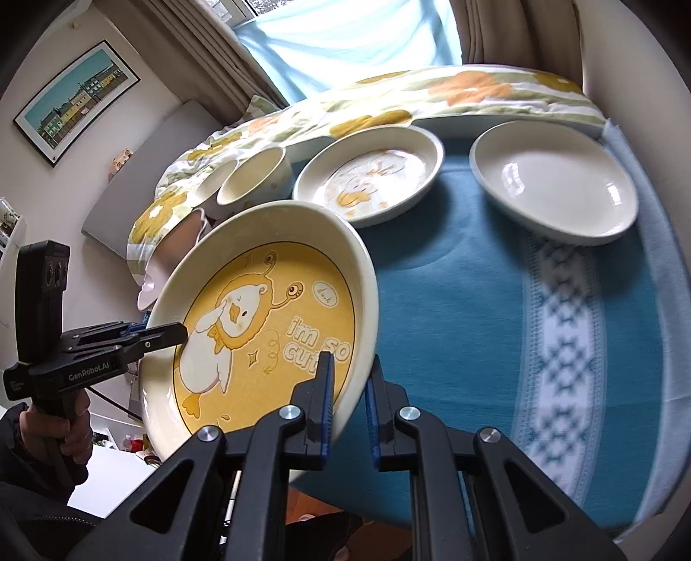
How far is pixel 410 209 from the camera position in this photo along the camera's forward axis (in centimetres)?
23.3

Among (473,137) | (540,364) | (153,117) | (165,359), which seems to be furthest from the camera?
(153,117)

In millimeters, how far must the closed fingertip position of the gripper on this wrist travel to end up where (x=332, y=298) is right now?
41

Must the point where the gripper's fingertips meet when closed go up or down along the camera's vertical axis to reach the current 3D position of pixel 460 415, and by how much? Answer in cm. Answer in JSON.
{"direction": "down", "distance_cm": 3.8}

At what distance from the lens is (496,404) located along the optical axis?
13.5 centimetres

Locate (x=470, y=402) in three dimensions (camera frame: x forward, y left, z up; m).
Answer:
(0.143, -0.077, -0.066)

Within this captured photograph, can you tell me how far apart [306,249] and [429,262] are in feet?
0.317

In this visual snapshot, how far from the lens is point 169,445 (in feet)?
0.419

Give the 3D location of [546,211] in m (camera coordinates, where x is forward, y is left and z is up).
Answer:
(0.170, -0.170, 0.072)

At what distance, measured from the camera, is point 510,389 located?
13.4 cm

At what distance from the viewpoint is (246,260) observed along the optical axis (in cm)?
19.6

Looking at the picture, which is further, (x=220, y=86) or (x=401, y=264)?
(x=220, y=86)

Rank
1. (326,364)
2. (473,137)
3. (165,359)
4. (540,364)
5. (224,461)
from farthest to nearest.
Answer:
1. (473,137)
2. (165,359)
3. (540,364)
4. (326,364)
5. (224,461)

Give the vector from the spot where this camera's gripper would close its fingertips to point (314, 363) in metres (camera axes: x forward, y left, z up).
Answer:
(0.009, 0.018, 0.000)

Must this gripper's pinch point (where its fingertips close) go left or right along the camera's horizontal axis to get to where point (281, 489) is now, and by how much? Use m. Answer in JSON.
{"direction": "left", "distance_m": 0.018}

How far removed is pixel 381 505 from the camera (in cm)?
13.0

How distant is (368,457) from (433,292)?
0.124 metres

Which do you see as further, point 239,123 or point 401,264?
point 239,123

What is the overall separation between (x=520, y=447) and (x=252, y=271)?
21.8 cm

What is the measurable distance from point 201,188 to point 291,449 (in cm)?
45.9

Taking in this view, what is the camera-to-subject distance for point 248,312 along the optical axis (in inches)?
6.98

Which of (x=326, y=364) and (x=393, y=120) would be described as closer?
(x=326, y=364)

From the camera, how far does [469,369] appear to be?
0.153 m

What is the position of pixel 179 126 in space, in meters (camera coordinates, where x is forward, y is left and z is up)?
(1.032, 0.917, 0.933)

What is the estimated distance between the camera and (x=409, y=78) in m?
0.688

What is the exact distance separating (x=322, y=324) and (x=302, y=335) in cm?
1.4

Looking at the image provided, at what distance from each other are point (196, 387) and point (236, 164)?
1.128ft
